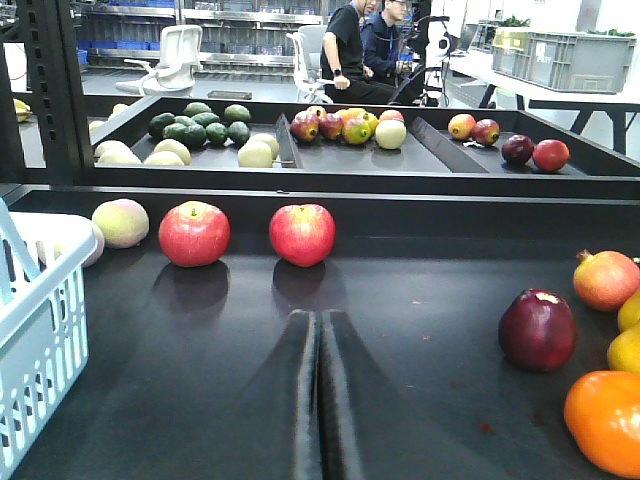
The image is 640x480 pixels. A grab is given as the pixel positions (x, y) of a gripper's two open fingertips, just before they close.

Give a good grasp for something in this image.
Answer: [[494, 311], [586, 338]]

